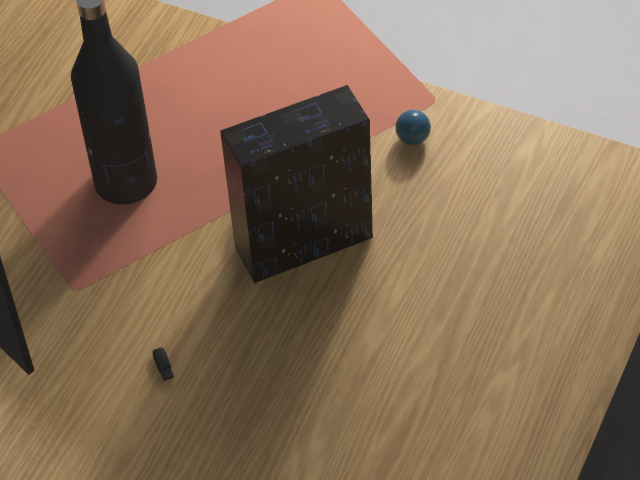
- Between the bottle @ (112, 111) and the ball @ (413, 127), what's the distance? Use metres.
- 0.37 m
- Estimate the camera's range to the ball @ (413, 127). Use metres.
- 2.10 m
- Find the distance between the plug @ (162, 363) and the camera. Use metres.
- 1.94 m
